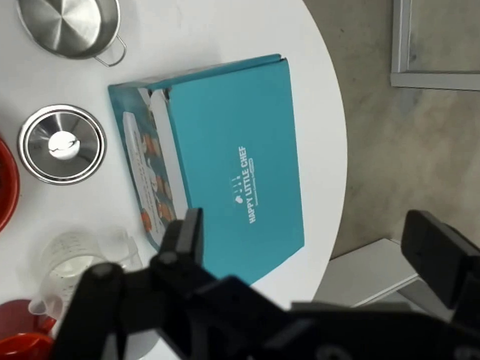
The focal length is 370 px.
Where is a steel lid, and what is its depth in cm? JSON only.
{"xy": [62, 139], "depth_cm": 43.7}
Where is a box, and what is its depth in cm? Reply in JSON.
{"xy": [204, 118], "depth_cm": 32.8}
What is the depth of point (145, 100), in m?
0.338
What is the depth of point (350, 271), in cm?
184.6
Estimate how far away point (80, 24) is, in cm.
40.2
